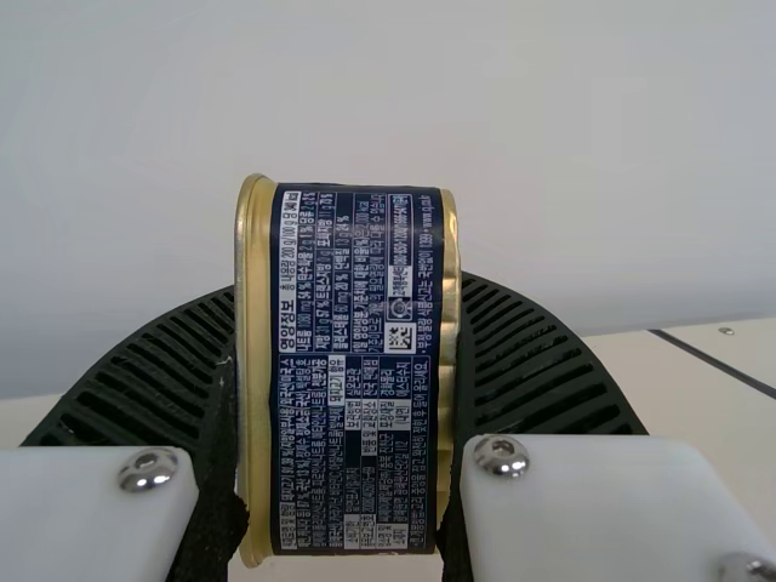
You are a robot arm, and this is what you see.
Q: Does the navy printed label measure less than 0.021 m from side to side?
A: nope
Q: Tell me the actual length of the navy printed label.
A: 0.081 m
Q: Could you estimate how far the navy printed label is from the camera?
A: 0.099 m
